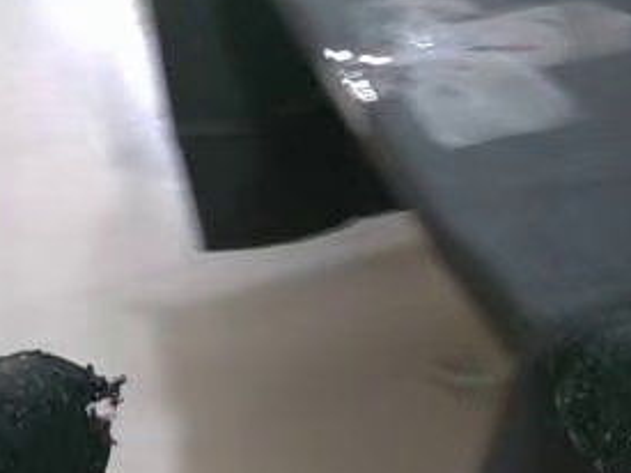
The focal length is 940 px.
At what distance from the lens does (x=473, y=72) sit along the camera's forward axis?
376 millimetres

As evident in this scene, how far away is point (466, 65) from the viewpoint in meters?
0.381

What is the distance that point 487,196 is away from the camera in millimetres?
301

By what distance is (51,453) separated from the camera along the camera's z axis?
8.5 cm

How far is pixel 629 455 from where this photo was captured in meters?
0.088

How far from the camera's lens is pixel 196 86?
110.5cm

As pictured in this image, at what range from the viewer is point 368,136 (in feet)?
1.249

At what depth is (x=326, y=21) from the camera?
1.470ft
